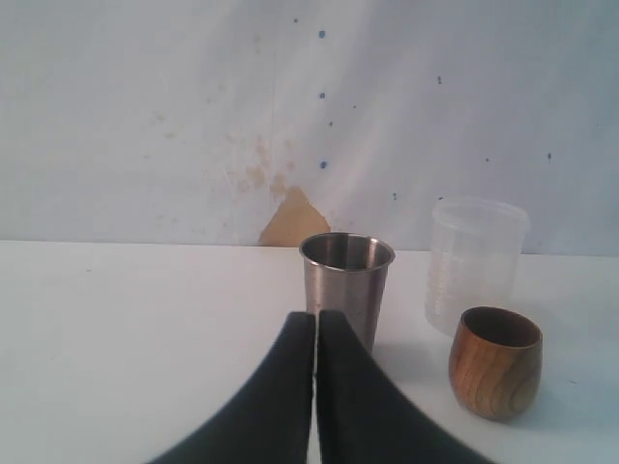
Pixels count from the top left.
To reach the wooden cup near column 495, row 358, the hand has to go right.
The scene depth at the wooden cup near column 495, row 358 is 15.1 in.
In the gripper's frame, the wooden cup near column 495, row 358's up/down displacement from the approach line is 6.8 in down.
